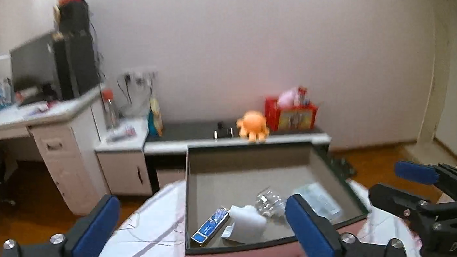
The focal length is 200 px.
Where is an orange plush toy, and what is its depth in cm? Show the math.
Pixel: (253, 125)
Endpoints: (239, 130), (266, 123)
Size in pixels = √((266 - 239)² + (130 - 123)²) = 28 px
Real size ≈ 16.3 cm
Depth = focal length × real size / size in pixels = 200 × 16.3 / 28 = 116.4 cm
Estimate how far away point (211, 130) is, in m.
1.256
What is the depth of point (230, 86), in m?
1.301
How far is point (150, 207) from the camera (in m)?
0.329
